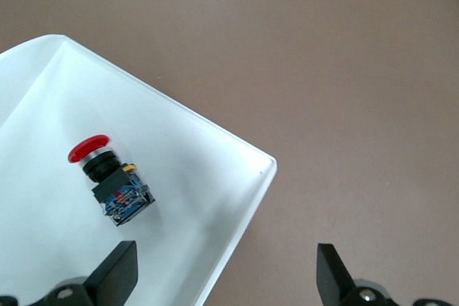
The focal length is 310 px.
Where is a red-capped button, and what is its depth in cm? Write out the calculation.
Position in the image: (93, 142)
Endpoints: (68, 158), (106, 136)
Apparent span = √((106 - 68)² + (158 - 136)²) = 44 px
True span ≈ 3.7 cm
Distance from the camera = focal length · true span / apparent span = 310 · 3.7 / 44 = 26.1 cm
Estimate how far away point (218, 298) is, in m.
0.411
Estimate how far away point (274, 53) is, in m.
0.453
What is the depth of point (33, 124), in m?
0.304
